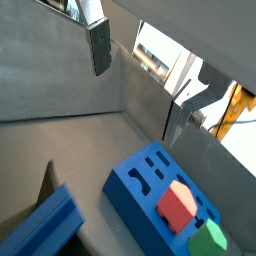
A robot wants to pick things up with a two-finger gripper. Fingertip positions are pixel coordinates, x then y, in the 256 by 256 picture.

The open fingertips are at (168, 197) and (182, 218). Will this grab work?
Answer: No

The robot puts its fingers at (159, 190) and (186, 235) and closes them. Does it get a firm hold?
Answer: Yes

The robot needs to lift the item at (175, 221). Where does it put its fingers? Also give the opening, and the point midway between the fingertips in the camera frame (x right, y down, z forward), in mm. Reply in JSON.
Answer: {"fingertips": [[160, 187], [190, 230]], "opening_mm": 75, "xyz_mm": [94, 113, 293]}

